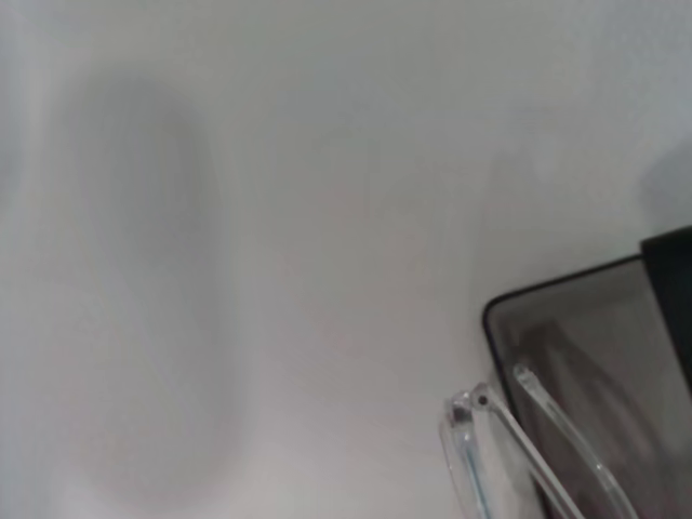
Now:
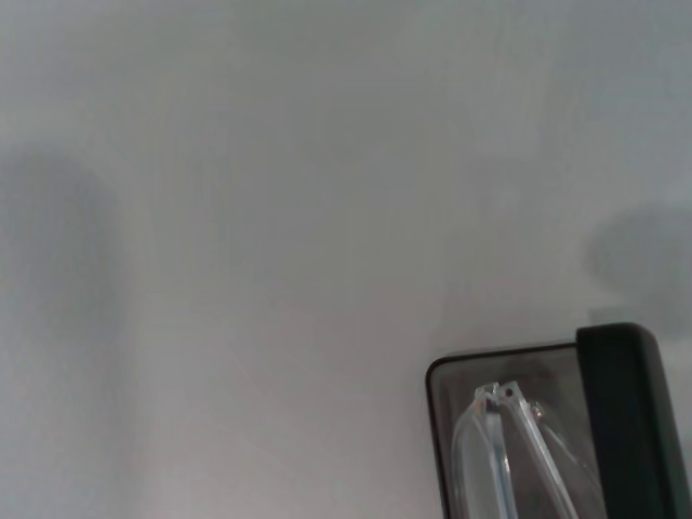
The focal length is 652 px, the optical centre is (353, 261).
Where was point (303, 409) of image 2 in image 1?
[399, 330]
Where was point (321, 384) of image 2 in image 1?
[417, 304]
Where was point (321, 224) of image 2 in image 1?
[414, 136]
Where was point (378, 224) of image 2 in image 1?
[476, 135]
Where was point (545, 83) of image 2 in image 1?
out of view
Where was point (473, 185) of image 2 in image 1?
[582, 88]
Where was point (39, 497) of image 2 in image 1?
[138, 416]
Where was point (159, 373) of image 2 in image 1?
[251, 294]
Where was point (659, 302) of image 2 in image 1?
out of view
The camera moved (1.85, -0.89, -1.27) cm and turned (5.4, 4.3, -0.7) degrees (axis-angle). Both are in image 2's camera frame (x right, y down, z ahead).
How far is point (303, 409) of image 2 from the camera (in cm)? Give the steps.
In image 1: (399, 330)
Lens distortion: small
Corrected for the turn = (399, 330) rotated by (-5.4, -4.3, 0.7) degrees = (349, 393)
Disparity in x = 349 - 303 = 46 px
Pixels from centre = 349 - 353 = -4 px
Depth = (focal length · move right - pixels from centre · move ahead) / disparity = (652 · 1.85 - (-4) · (-1.27)) / 46 = (1206.2 - 5.08) / 46 = 1201.12 / 46 = 26.1 cm
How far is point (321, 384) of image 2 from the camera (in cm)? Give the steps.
In image 1: (417, 304)
Lens distortion: small
Corrected for the turn = (417, 304) rotated by (-5.4, -4.3, 0.7) degrees = (367, 366)
Disparity in x = 367 - 321 = 46 px
Pixels from centre = 367 - 353 = 14 px
Depth = (focal length · move right - pixels from centre · move ahead) / disparity = (652 · 1.85 - 14 · (-1.27)) / 46 = (1206.2 - (-17.78)) / 46 = 1223.98 / 46 = 26.6 cm
